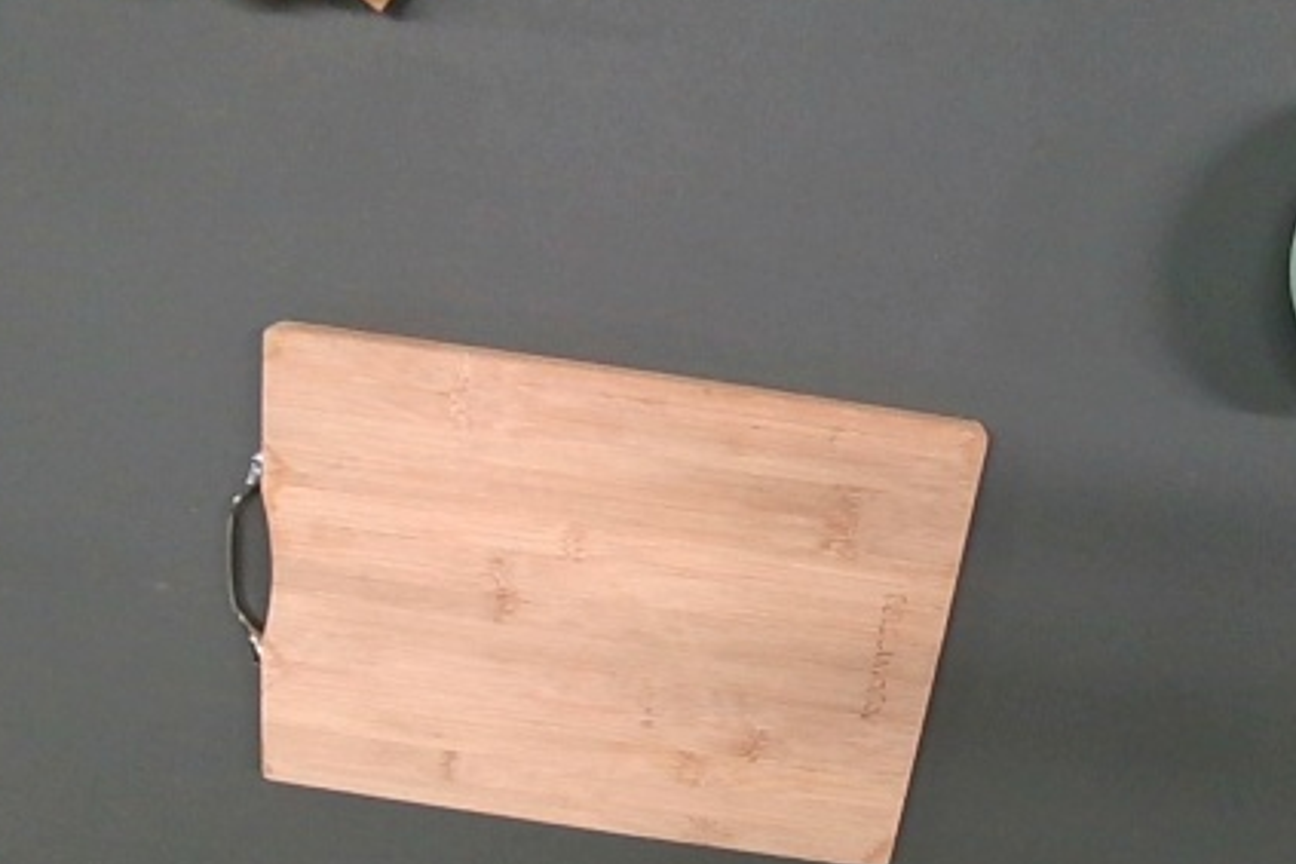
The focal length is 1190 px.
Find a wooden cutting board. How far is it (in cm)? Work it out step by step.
Position in the image: (583, 595)
Endpoints: (274, 550), (938, 648)
Span in the image = sqrt((938 - 274)**2 + (648 - 550)**2) = 671 px
Real span ~ 32.4 cm
Distance from the camera = focal length * real span / span in the image = 1190 * 32.4 / 671 = 57.5 cm
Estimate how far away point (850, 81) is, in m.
0.498
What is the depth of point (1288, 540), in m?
0.557
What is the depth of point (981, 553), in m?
0.566
